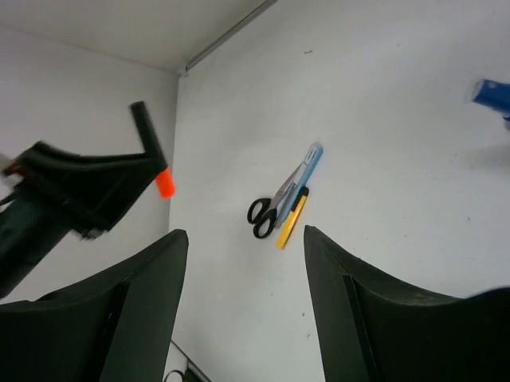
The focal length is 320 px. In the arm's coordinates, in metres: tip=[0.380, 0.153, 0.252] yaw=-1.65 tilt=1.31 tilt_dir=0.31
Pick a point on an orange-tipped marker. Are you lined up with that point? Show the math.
Orange-tipped marker: pixel (163, 179)
Spot straight below the gripper: (459, 247)
Error right in the picture ≈ -0.200 m
Error up in the picture ≈ 0.078 m
Picture right, in the arm's axes = (cos(yaw), sin(yaw)) = (cos(-1.65), sin(-1.65)) = (-0.079, -0.997)
Picture up, in the arm's axes = (-sin(yaw), cos(yaw)) = (0.997, -0.079)
Move = error right × picture right + error up × picture up = -0.200 × (-0.079, -0.997) + 0.078 × (0.997, -0.079) = (0.094, 0.193) m
Target = tip + move = (0.380, 0.153) + (0.094, 0.193) = (0.474, 0.346) m
Distance to move = √(0.094² + 0.193²) = 0.215 m
Lined up (within 0.02 m)? 0.215 ≥ 0.02, so no
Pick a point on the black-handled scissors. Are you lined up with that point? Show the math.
Black-handled scissors: pixel (268, 214)
Spot straight below the gripper: (459, 247)
Error right in the picture ≈ -0.260 m
Error up in the picture ≈ 0.066 m
Picture right, in the arm's axes = (cos(yaw), sin(yaw)) = (cos(-1.65), sin(-1.65)) = (-0.079, -0.997)
Picture up, in the arm's axes = (-sin(yaw), cos(yaw)) = (0.997, -0.079)
Move = error right × picture right + error up × picture up = -0.260 × (-0.079, -0.997) + 0.066 × (0.997, -0.079) = (0.086, 0.254) m
Target = tip + move = (0.380, 0.153) + (0.086, 0.254) = (0.466, 0.407) m
Distance to move = √(0.086² + 0.254²) = 0.268 m
Lined up (within 0.02 m)? 0.268 ≥ 0.02, so no
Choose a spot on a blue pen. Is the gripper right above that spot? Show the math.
Blue pen: pixel (312, 157)
Spot straight below the gripper: (459, 247)
Error right in the picture ≈ -0.159 m
Error up in the picture ≈ 0.129 m
Picture right, in the arm's axes = (cos(yaw), sin(yaw)) = (cos(-1.65), sin(-1.65)) = (-0.079, -0.997)
Picture up, in the arm's axes = (-sin(yaw), cos(yaw)) = (0.997, -0.079)
Move = error right × picture right + error up × picture up = -0.159 × (-0.079, -0.997) + 0.129 × (0.997, -0.079) = (0.141, 0.148) m
Target = tip + move = (0.380, 0.153) + (0.141, 0.148) = (0.521, 0.301) m
Distance to move = √(0.141² + 0.148²) = 0.204 m
Lined up (within 0.02 m)? 0.204 ≥ 0.02, so no
